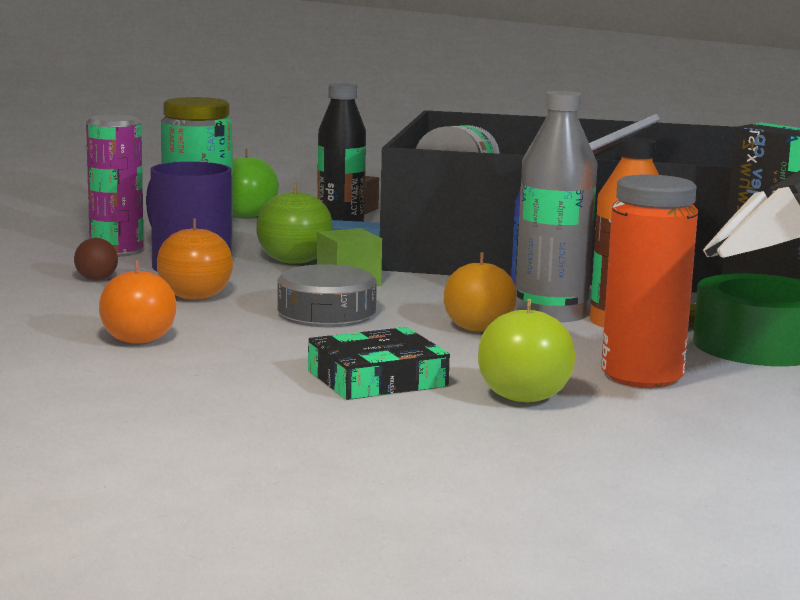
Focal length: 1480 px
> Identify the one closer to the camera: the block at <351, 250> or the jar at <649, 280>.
jar
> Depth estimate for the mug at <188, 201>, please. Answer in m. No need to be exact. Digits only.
1.4
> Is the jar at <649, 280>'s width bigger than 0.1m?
No.
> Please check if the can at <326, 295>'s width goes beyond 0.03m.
Yes.
